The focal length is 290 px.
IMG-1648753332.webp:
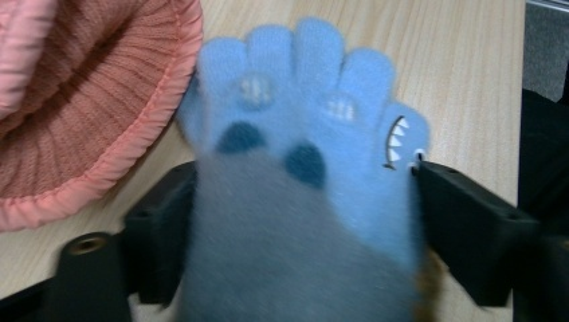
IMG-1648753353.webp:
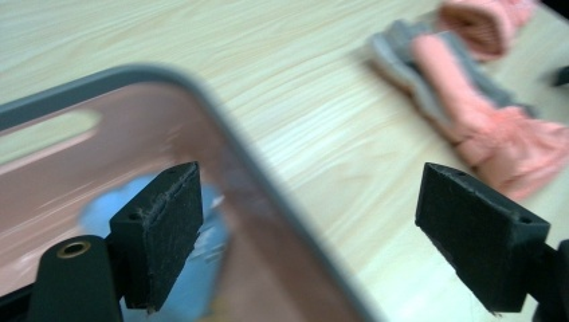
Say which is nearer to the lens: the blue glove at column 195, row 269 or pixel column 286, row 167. The blue glove at column 195, row 269
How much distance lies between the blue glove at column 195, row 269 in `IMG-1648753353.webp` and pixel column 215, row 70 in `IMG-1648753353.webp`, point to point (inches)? 7.1 inches
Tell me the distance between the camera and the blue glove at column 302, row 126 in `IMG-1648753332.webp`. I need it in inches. 3.4 inches
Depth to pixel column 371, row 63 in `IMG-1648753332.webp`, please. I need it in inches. 4.0 inches
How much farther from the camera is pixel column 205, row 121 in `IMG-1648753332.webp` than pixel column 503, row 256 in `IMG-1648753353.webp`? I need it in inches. 1.1 inches
